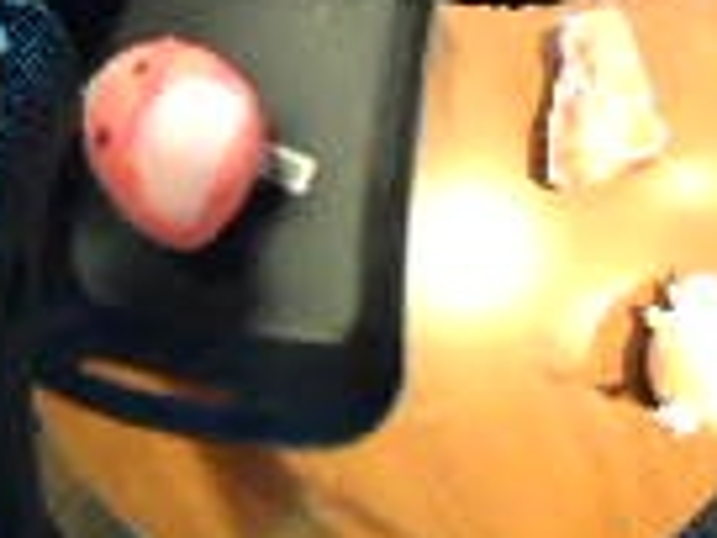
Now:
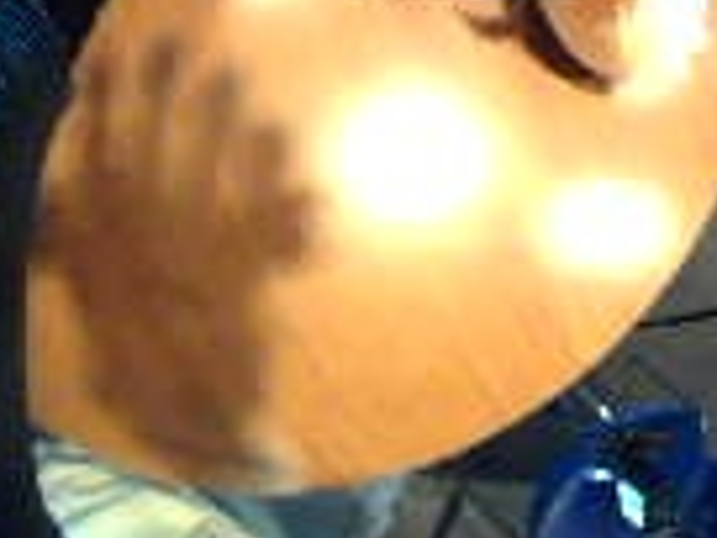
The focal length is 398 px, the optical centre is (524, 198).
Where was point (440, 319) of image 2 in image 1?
out of view
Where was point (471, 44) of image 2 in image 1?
[601, 407]
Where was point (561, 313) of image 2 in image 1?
out of view
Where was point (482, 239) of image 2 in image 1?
[590, 513]
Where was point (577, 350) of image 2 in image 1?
out of view
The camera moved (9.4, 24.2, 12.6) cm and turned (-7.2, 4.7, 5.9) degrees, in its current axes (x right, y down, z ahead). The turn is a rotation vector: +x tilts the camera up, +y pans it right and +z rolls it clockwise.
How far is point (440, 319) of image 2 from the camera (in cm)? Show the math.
In image 1: out of view, so can't triangulate
Depth by eye ≈ 23.6 cm
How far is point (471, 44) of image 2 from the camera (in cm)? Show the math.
In image 1: (601, 407)
Lens distortion: too large to triangulate
Depth by eye ≈ 24.2 cm
